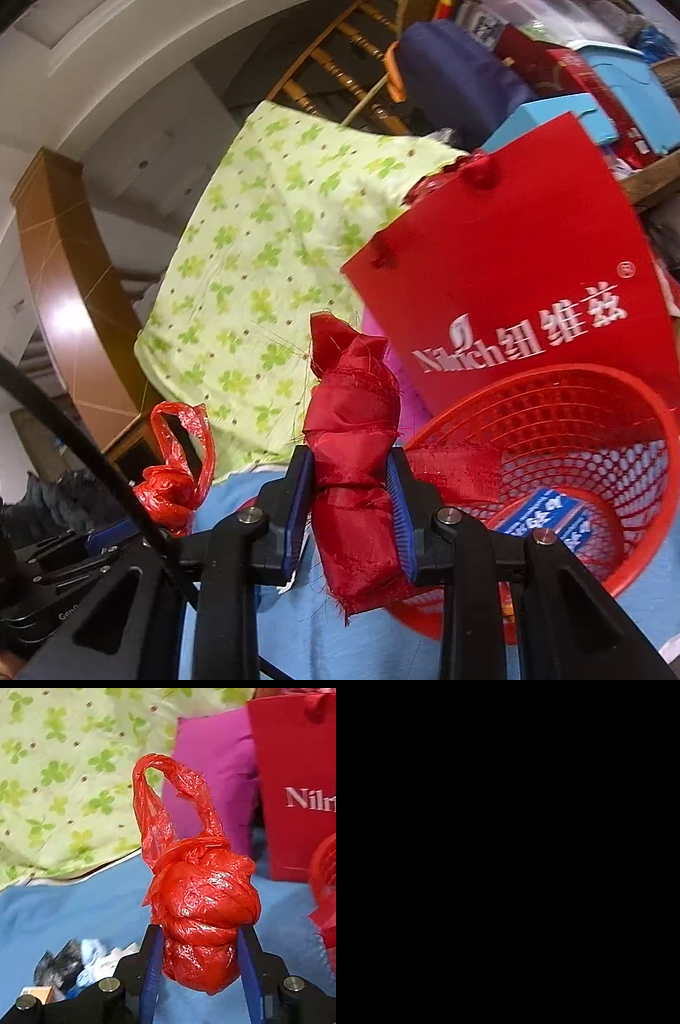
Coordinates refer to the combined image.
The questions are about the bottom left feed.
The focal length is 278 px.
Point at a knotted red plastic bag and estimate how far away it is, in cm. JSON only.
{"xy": [202, 907], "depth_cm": 11.9}
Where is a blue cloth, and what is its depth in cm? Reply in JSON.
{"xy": [52, 921], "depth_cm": 61.7}
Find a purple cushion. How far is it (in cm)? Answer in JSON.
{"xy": [215, 763], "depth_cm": 55.8}
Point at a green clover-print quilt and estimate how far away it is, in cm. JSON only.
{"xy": [70, 722], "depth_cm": 89.7}
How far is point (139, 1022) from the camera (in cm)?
6.8
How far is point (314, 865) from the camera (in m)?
0.297
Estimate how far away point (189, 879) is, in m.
0.126
